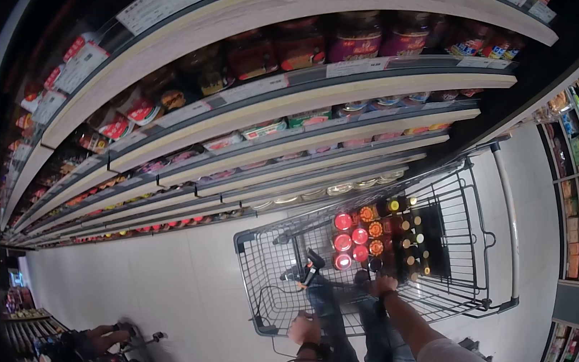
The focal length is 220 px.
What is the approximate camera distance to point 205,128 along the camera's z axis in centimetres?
31.3

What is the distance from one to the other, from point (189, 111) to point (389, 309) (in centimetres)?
66.7

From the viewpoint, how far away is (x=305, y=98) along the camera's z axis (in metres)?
0.30

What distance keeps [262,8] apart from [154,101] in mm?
241

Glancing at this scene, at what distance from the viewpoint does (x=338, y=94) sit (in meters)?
0.29

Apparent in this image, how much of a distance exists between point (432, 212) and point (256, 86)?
675mm

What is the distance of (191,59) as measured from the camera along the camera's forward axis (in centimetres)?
24.6

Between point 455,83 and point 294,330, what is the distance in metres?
0.72

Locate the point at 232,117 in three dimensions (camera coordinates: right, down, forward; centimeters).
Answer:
(-8.4, -9.2, 30.8)

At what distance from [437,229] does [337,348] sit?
532mm

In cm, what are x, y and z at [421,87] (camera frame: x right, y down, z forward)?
(21.0, -15.2, 28.9)

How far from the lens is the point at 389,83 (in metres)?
0.28

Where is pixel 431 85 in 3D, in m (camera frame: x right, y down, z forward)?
(0.230, -0.157, 0.282)

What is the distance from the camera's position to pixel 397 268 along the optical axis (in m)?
0.71

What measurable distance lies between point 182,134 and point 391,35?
33.9 cm

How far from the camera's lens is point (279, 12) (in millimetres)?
148

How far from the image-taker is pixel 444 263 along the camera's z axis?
580mm

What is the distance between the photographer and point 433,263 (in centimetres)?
62.1
